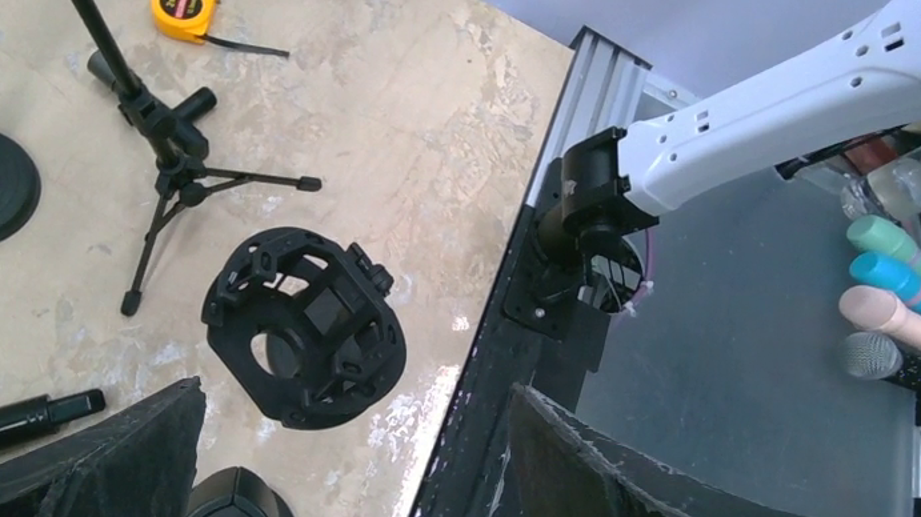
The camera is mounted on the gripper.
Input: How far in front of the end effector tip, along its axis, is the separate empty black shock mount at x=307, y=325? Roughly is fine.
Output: roughly 121 millimeters
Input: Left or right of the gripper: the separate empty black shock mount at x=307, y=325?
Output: left
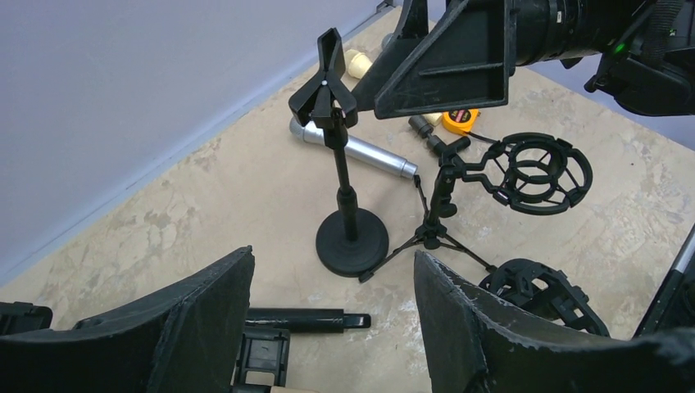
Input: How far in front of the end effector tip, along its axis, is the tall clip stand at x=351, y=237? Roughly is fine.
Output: roughly 217 millimeters
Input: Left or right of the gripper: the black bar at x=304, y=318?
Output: left
